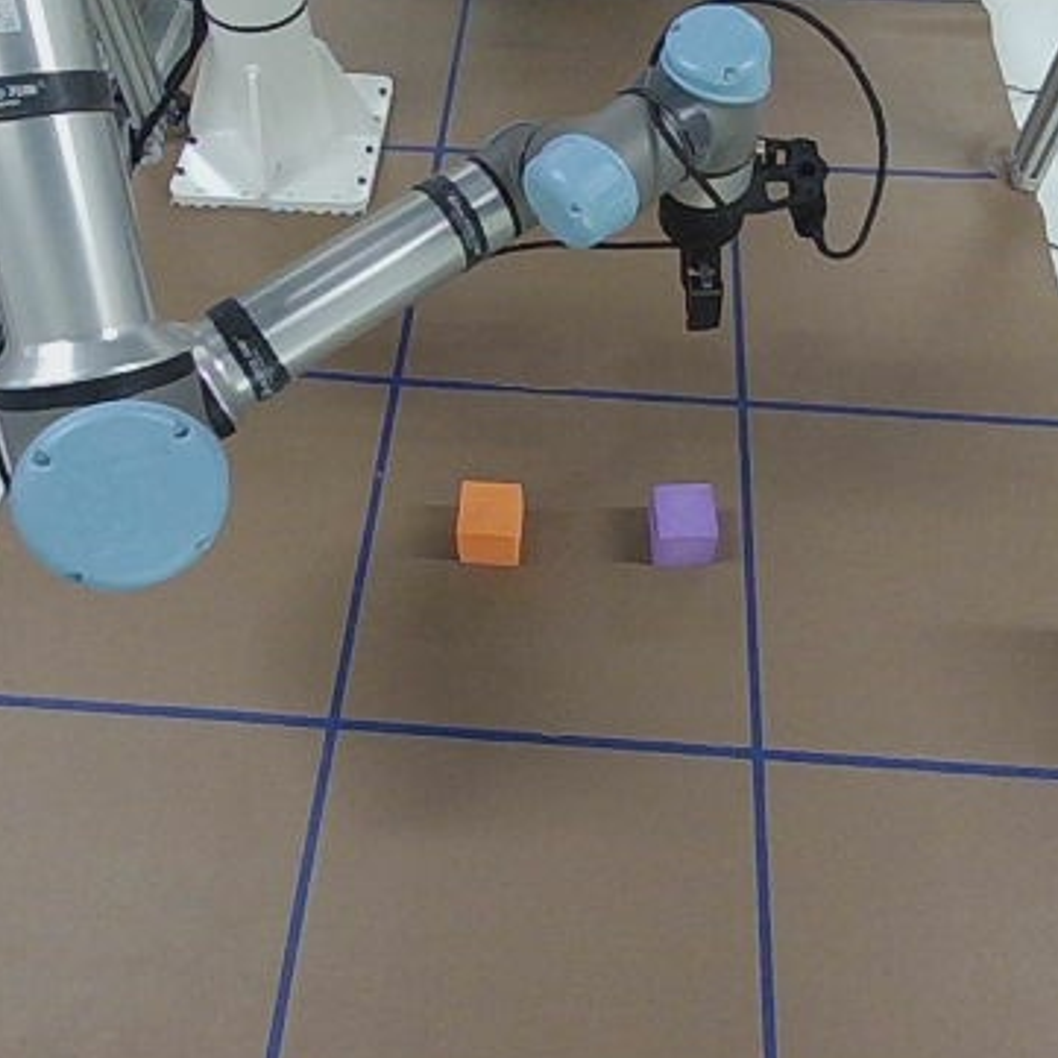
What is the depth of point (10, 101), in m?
0.569
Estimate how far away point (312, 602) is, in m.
1.089
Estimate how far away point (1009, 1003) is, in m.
0.886
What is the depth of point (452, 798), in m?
0.981
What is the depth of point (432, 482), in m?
1.172
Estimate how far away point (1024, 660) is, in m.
1.056
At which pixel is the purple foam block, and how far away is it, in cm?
(684, 514), 108.2 cm
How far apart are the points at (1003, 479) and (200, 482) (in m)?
0.893
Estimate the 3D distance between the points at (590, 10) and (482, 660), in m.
1.058
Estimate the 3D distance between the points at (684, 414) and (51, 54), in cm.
79.7
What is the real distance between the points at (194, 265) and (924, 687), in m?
0.972
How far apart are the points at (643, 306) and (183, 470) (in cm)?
78.6
